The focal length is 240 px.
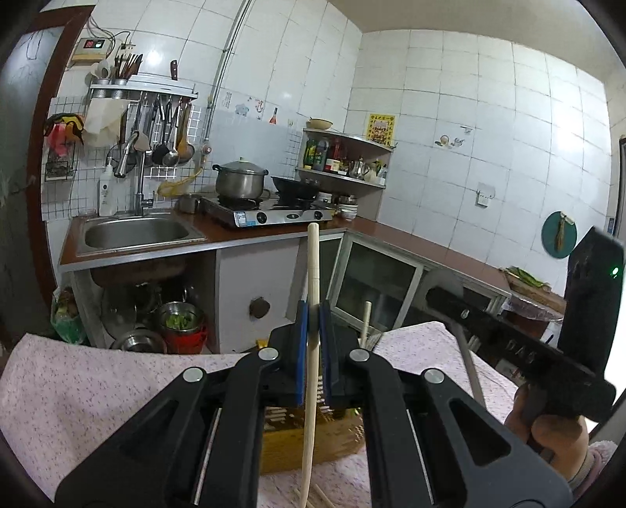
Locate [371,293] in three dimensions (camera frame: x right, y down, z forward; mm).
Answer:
(386, 290, 1543)

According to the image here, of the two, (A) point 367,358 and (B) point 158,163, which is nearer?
(A) point 367,358

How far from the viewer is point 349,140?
1726 mm

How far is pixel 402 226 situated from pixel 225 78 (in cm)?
168.3

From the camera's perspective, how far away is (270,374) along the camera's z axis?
71 mm

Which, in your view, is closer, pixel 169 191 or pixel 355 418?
pixel 355 418

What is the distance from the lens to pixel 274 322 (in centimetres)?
144.7

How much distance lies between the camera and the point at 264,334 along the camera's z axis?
140.6cm

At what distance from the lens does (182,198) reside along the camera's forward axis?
1161mm

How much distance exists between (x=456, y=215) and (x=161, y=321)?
1.997 m

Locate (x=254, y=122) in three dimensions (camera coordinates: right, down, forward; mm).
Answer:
(-378, -819, 1379)

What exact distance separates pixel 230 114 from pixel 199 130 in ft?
0.724

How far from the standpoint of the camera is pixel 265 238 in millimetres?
1033

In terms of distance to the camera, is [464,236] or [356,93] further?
[356,93]

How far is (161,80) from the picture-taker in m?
0.807

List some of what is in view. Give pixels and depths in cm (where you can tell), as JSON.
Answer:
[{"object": "sink", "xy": [137, 233], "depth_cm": 78.1}, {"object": "steel pot", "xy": [241, 182], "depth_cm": 106.0}, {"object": "pink cloth", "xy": [98, 387]}, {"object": "yellow woven utensil holder", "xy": [297, 442], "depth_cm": 17.3}, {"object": "pale wooden stick", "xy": [313, 274], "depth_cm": 13.4}]

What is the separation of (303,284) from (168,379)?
1144 mm

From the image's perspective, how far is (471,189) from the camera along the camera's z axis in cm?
147.7
